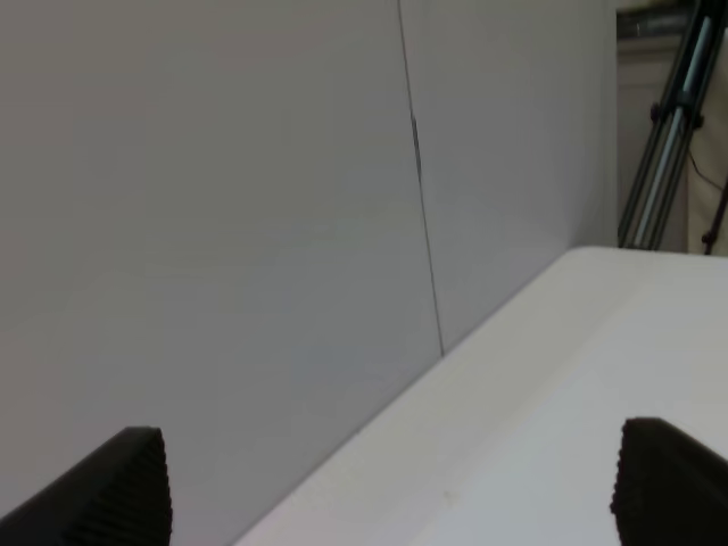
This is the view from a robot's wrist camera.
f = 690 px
* **camera-nearest of pixel (509, 289) and pixel (102, 431):** Pixel (102, 431)
* **distance camera to pixel (181, 519):** 0.410 m
* **pixel (509, 289) / pixel (102, 431) distance:** 0.442 m
* **pixel (162, 254) z distance from camera:** 0.388 m
* **farthest of pixel (666, 291) and pixel (157, 222):** Pixel (666, 291)
* **depth at pixel (192, 296):** 0.405 m
